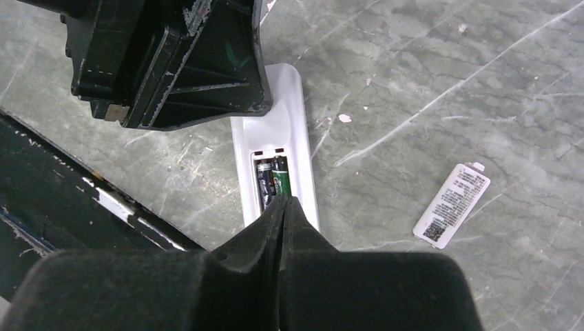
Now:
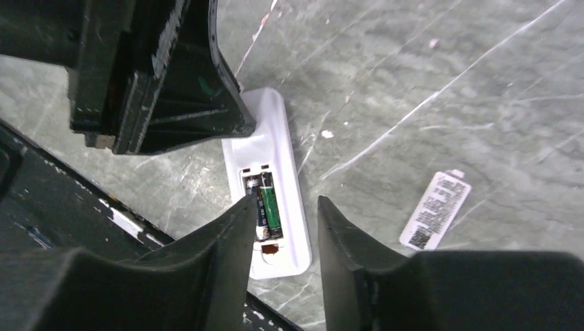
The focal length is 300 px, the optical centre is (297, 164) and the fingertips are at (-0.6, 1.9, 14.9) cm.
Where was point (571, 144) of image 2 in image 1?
out of view
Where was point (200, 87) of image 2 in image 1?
[226, 54]
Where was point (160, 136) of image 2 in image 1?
[175, 109]
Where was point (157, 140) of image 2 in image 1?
[171, 113]
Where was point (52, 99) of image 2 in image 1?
[24, 59]
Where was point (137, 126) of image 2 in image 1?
[156, 95]
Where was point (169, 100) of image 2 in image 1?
[191, 67]
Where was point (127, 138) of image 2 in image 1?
[142, 109]
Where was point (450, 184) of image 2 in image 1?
[470, 176]
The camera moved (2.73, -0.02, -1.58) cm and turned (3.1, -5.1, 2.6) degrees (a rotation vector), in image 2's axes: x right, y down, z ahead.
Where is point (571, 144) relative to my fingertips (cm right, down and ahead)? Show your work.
In image 1: out of view, so can't triangulate
Depth: about 18.8 cm
Right of the camera: about 17.5 cm
Down from the camera: about -1.2 cm
From the fingertips = (right, down, depth) - fingertips = (17.5, -1.2, 18.8) - (-0.6, 1.9, 14.9) = (18.1, -3.1, 3.9) cm
Between the fingers? no
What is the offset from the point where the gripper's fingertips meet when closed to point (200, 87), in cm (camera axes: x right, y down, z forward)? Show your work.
In image 1: (226, 54)
Lens distortion: small
Corrected for the turn = (226, 54) rotated by (-3.1, 5.1, -2.6) degrees = (250, 76)
Shift in x = 250 - 200 = 50 px
Pixels from centre = 250 - 297 = -47 px
Depth = (focal length * move right - pixels from centre * move ahead) / shift = (300 * 2.73 - (-47) * (-1.58)) / 50 = (819 - 74.26) / 50 = 744.74 / 50 = 14.9 cm
Right of the camera = (x - centre x) * depth / focal length = (200 - 297) * 14.9 / 300 = -4.8 cm
Down from the camera = (y - centre y) * depth / focal length = (87 - 164) * 14.9 / 300 = -3.8 cm
From the fingertips = (right, down, depth) - fingertips = (-4.8, -3.8, 14.9) - (-0.6, 1.9, 14.9) = (-4.2, -5.7, 0.0) cm
Between the fingers? no
